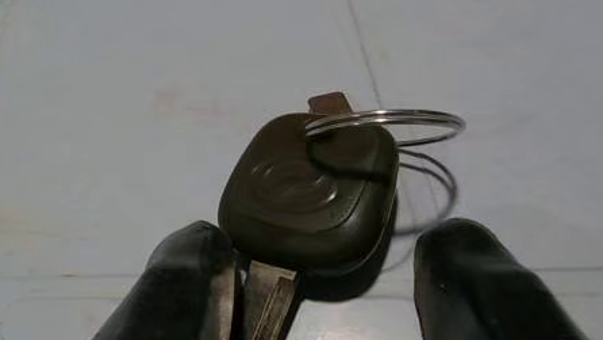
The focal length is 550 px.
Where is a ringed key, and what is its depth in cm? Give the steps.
Location: (307, 201)
Opposite edges: (224, 188), (329, 277)
Apparent size = √((329 - 224)² + (277 - 188)²) = 138 px
Actual size ≈ 2.8 cm
Depth = focal length · actual size / apparent size = 550 · 2.8 / 138 = 11.2 cm
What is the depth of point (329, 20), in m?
0.14
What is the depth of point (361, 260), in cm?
10.0
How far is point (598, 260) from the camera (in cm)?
10.0
